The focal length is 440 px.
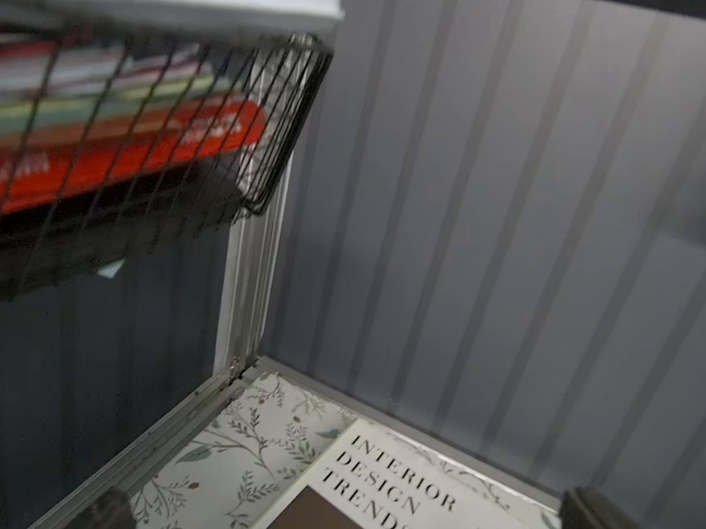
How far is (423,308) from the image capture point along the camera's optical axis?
1.602 ft

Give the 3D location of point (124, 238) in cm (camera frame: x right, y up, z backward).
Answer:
(-7.7, 0.8, -14.7)

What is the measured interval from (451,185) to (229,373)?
1.118 ft

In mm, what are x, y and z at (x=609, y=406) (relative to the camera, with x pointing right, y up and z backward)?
(252, -130, -444)

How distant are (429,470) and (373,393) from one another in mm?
158

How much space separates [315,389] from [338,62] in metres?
0.352

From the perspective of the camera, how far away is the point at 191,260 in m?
0.449

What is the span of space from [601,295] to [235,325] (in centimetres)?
40.2

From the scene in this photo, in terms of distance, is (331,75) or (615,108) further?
(331,75)

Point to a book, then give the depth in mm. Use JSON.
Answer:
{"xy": [395, 521], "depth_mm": 341}

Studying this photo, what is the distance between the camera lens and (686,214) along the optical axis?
14.93 inches

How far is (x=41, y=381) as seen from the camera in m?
0.323

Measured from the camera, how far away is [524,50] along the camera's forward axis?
0.388 meters

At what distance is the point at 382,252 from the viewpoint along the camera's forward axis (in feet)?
1.602

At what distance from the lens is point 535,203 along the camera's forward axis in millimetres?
418

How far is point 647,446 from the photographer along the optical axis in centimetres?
44.1

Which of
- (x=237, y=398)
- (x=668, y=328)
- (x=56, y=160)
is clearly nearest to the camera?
(x=56, y=160)

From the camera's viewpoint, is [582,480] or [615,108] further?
[582,480]
